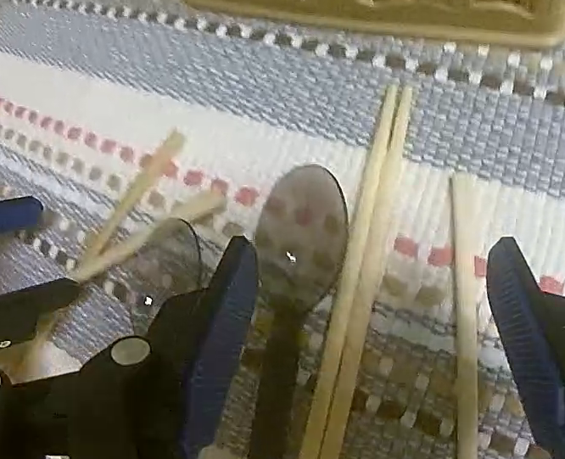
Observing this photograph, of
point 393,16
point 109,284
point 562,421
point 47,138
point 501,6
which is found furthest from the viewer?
point 47,138

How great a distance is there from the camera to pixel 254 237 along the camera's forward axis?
0.200 metres

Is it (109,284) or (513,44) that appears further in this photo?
(109,284)

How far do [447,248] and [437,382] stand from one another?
4.7 centimetres

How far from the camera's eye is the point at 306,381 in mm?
179

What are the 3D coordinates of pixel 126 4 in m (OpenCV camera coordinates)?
(-0.089, -0.117, 0.257)

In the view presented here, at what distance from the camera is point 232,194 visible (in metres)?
0.207

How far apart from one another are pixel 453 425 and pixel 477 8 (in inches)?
5.85

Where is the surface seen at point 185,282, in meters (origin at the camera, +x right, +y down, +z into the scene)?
(-0.039, 0.022, 0.205)

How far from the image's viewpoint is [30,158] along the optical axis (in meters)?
0.253

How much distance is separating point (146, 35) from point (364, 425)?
0.669 ft

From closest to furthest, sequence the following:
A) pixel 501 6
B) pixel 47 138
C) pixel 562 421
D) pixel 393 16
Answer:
1. pixel 562 421
2. pixel 501 6
3. pixel 393 16
4. pixel 47 138

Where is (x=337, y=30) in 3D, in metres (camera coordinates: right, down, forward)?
(0.022, -0.083, 0.208)

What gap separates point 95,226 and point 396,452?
0.156m

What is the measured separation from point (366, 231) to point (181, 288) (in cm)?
7.6

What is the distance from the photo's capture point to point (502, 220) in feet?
0.557

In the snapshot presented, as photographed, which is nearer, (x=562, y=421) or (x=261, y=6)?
(x=562, y=421)

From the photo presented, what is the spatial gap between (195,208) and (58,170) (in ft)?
0.281

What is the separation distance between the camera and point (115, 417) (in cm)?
7.3

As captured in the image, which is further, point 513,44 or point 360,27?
point 360,27

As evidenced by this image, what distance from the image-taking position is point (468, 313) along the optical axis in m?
0.165

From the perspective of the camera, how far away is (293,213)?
196mm

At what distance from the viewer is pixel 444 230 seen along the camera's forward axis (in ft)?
0.577
